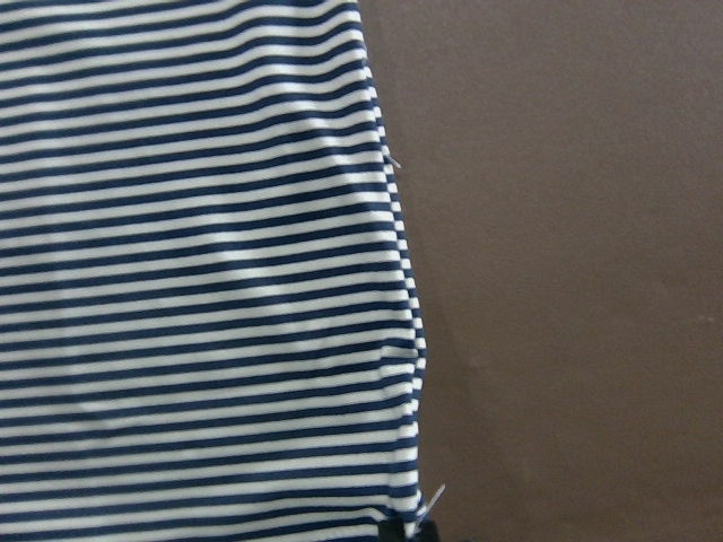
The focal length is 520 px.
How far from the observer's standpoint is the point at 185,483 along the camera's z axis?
165 mm

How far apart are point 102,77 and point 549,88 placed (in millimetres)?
147

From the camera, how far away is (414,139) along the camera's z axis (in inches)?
6.69

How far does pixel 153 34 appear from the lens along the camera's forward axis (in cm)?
17.4

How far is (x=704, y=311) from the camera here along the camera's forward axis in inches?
6.45

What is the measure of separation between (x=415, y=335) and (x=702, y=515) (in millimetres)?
105

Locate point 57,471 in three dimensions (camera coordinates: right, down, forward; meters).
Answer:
(-0.098, 0.065, 0.167)

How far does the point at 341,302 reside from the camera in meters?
0.167

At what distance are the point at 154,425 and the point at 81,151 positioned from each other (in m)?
0.093

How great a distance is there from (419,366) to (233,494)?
0.071 metres

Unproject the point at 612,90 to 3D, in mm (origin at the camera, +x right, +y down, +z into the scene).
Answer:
(81, -58, 168)

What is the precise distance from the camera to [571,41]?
0.169 metres

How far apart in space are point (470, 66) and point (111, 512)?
18.4 centimetres

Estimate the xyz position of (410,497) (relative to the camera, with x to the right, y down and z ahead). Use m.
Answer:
(0.014, 0.067, 0.153)

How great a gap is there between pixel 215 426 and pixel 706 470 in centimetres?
15.4

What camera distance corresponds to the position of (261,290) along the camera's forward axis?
16.7cm

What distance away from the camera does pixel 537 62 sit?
16.9 centimetres

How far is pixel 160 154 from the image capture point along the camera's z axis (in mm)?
171
